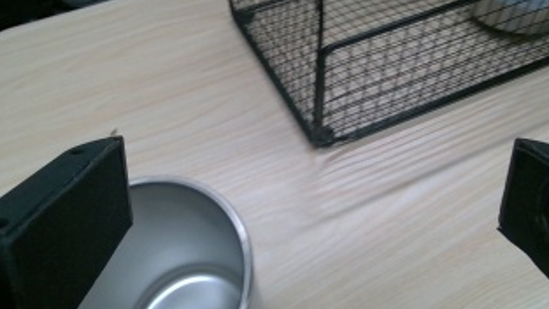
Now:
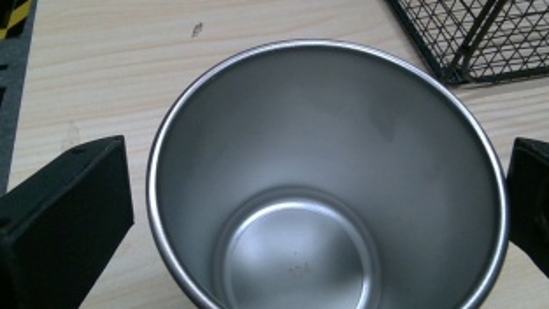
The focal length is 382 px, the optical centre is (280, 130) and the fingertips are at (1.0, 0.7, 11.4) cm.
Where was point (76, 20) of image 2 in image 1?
[9, 147]
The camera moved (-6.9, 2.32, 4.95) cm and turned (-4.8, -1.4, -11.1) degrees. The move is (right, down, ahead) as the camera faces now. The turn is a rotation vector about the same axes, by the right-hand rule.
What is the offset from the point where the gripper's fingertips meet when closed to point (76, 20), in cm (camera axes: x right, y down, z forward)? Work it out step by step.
In image 1: (9, 147)
Lens distortion: small
With the camera's turn undone = (9, 147) rotated by (4.8, 1.4, 11.1) degrees = (26, 64)
Parallax in x = 26 - 76 = -50 px
Pixels from centre = 26 - 280 = -254 px
Depth = (focal length * move right - pixels from centre * move ahead) / parallax = (382 * (-6.9) - (-254) * 4.95) / (-50) = (-2635.8 - (-1257.3)) / (-50) = -1378.5 / (-50) = 27.6 cm
Right of the camera: about -14.9 cm
Down from the camera: about -8.0 cm
From the fingertips = (right, down, depth) - fingertips = (-14.9, -8.0, 27.6) - (1.0, 0.7, 11.4) = (-15.9, -8.7, 16.2) cm
Between the fingers? no
